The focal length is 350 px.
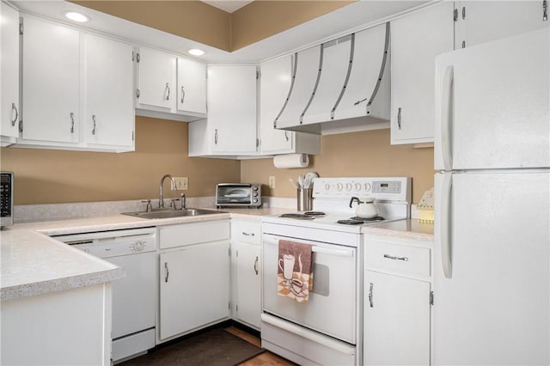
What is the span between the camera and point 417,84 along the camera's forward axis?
2.15 meters

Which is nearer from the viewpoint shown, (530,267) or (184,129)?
(530,267)

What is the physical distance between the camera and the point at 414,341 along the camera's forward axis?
178cm

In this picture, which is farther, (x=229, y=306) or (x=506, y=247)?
(x=229, y=306)

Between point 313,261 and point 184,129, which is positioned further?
point 184,129

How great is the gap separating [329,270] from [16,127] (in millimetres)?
2045

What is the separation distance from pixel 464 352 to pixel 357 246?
28.6 inches

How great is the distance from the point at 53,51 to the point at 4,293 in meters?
1.90

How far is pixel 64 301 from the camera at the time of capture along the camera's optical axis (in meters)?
1.02

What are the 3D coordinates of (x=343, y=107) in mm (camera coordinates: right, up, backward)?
(458, 504, -2346)

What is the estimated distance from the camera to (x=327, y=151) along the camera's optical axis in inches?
116

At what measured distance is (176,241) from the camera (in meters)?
2.53

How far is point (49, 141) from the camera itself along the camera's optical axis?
2.24 metres

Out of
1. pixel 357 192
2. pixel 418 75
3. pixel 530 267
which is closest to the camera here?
pixel 530 267

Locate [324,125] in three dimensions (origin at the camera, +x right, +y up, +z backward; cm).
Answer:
(39, 45, -274)

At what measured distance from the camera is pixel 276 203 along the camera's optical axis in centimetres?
335

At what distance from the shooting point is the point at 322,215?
2.61m

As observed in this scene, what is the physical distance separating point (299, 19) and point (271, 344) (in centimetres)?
226

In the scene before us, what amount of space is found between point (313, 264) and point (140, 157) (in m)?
1.79

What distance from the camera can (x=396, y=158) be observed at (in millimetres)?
2529

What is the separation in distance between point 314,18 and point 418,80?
78 centimetres

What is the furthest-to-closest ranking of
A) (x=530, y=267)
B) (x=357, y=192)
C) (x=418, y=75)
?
(x=357, y=192) > (x=418, y=75) > (x=530, y=267)

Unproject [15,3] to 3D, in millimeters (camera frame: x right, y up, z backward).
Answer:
(-1502, 1040, -2021)
